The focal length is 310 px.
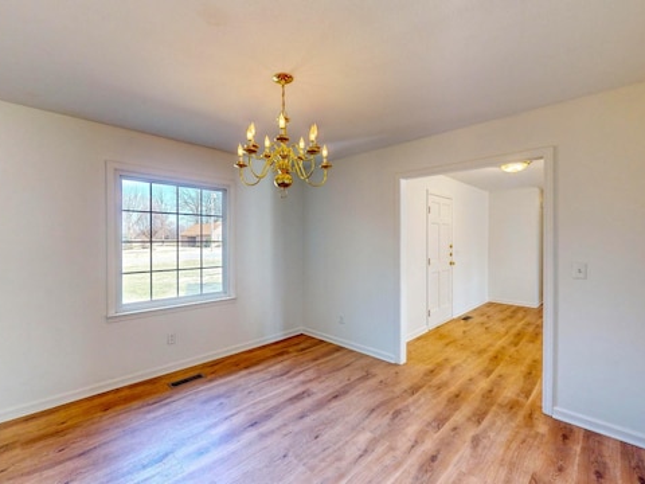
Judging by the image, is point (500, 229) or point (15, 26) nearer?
point (15, 26)

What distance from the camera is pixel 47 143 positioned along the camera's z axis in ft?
7.89

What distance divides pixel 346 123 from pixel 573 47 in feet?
5.04

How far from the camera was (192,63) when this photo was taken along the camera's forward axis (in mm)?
1807

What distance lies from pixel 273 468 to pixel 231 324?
6.56 feet

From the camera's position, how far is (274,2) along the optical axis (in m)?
1.35

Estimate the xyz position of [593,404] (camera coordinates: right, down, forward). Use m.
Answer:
(1.94, 1.17, 2.40)

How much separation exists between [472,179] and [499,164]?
8.93 ft

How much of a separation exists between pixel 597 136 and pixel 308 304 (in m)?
3.42

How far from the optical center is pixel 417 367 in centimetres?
340

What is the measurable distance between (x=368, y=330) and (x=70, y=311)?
3008 mm

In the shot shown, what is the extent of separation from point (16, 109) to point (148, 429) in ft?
8.64

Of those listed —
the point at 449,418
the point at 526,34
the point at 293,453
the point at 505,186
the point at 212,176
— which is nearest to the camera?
the point at 526,34

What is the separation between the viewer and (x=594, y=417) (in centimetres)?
239

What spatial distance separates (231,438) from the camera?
6.96ft

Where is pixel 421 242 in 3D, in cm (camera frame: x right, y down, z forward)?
(138, 1, 458)

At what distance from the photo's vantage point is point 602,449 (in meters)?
2.18

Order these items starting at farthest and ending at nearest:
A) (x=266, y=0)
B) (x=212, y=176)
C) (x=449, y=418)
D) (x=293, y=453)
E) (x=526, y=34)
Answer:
(x=212, y=176) → (x=449, y=418) → (x=293, y=453) → (x=526, y=34) → (x=266, y=0)

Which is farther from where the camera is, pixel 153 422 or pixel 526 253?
pixel 526 253

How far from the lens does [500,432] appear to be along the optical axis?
2.32 metres

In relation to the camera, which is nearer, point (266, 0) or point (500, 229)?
point (266, 0)

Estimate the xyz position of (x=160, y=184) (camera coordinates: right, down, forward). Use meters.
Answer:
(-1.70, -0.59, 3.15)

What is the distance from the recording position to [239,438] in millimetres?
2126
